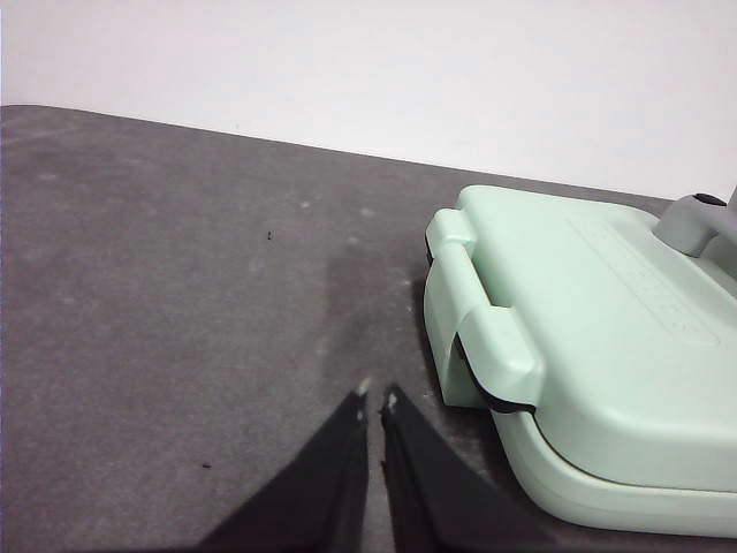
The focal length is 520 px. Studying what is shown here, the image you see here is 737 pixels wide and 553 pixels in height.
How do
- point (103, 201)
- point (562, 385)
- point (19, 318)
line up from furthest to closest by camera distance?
point (103, 201)
point (19, 318)
point (562, 385)

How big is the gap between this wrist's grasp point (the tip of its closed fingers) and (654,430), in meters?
0.134

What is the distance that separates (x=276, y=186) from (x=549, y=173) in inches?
16.06

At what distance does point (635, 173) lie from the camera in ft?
2.512

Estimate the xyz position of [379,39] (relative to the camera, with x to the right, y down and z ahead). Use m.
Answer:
(0.003, -0.291, 0.644)

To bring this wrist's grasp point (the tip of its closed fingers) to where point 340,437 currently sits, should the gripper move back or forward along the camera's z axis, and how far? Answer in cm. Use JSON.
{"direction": "back", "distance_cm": 2.9}

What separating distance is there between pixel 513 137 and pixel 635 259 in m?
0.436

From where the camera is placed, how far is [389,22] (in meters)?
0.636

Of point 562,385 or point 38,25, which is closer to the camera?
point 562,385

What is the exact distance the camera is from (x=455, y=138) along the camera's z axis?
718mm

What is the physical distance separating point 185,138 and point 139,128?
0.059 meters

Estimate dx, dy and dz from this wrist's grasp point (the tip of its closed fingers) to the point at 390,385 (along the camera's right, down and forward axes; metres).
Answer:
(0.007, 0.037, 0.197)

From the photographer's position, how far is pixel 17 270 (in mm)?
351

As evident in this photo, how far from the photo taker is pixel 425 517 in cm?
7.1

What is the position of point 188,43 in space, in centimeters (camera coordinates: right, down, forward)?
(-22.5, -27.8, 62.5)

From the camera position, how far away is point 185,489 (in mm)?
237

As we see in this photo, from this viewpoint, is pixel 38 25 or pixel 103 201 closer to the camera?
pixel 103 201

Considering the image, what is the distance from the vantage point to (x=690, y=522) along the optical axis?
0.231 metres

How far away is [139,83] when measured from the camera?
2.112 ft

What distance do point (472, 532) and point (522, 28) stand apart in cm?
69.9

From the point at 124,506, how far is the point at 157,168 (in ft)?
1.316

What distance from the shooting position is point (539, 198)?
0.401m

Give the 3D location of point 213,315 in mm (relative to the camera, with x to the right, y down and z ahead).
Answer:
(-109, 26, 349)

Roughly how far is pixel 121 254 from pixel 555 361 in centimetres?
31.8

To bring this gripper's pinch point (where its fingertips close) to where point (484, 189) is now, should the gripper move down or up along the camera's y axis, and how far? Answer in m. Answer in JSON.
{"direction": "up", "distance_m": 0.096}

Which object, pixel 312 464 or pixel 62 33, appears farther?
pixel 62 33

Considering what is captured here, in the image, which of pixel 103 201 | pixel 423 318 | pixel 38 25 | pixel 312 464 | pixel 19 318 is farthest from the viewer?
pixel 38 25
